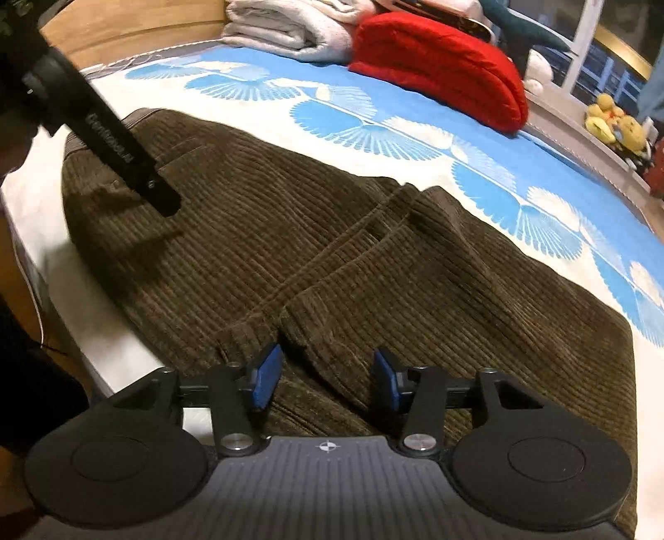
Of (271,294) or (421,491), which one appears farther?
(271,294)

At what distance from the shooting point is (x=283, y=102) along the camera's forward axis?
0.512 m

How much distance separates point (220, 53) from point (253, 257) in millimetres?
1026

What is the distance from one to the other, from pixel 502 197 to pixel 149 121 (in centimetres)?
50.5

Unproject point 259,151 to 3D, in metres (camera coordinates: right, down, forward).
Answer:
(-0.067, -0.123, 0.274)

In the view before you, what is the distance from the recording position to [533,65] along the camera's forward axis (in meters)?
0.914

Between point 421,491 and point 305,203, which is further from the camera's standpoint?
point 305,203

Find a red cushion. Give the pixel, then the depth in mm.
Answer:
[439,67], 715 mm

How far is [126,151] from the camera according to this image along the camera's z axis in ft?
0.387

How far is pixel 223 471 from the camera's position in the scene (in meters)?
0.047

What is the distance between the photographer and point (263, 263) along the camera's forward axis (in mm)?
206

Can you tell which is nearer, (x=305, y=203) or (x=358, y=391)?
(x=358, y=391)

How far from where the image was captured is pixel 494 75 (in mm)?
642

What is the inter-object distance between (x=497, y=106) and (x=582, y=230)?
489mm

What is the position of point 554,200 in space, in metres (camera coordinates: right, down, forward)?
(0.469, -0.166, 0.505)

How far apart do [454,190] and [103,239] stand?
42.0 cm

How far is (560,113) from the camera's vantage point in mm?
934

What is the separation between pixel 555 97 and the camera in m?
1.047

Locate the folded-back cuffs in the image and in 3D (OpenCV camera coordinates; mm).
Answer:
(265, 327), at (-36, 27, 173)
